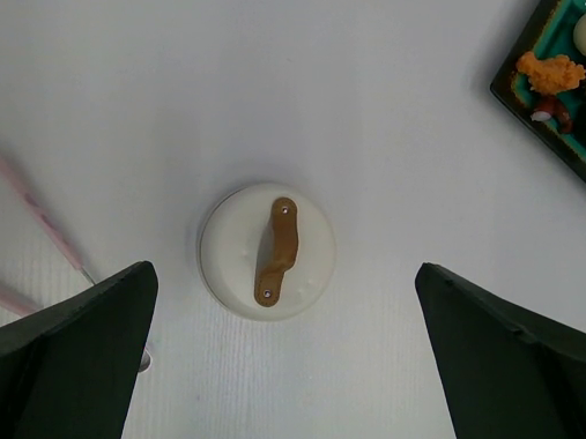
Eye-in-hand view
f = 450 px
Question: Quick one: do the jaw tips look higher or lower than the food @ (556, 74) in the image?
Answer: The jaw tips are lower in the image.

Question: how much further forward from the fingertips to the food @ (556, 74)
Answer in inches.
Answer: Still 11.7 inches.

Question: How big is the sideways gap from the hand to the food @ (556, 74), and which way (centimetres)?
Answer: Best guess: 24.7 centimetres right.

